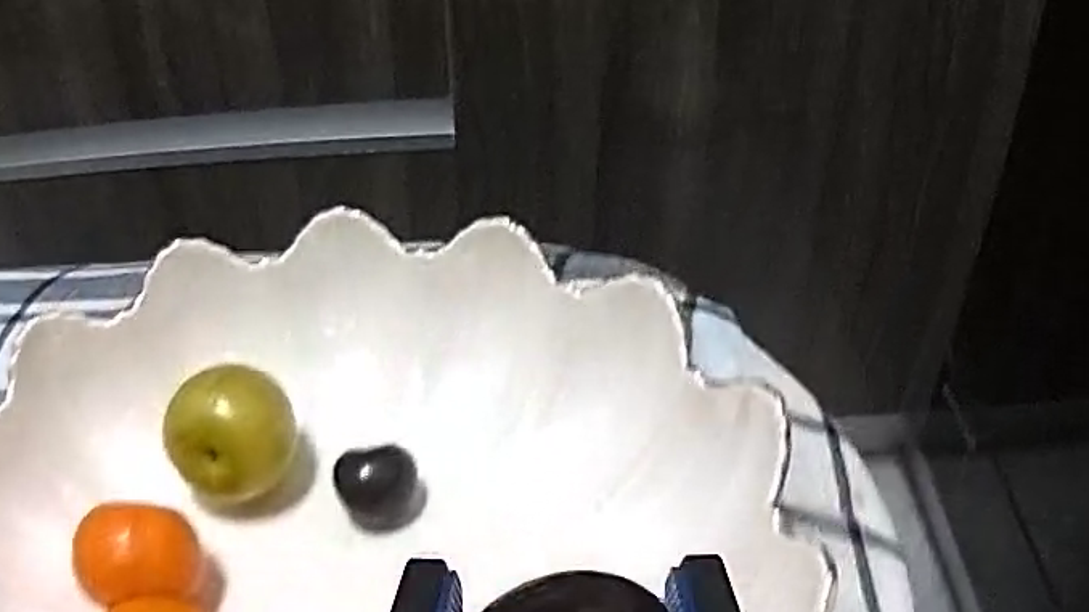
<question>Is the green fruit at (230, 429) over 2 centimetres wide?
a. Yes
b. No</question>
<answer>a</answer>
<question>With the gripper camera fixed, should the green fruit at (230, 429) be shifted right or left to centre it horizontally?
a. left
b. right</question>
<answer>b</answer>
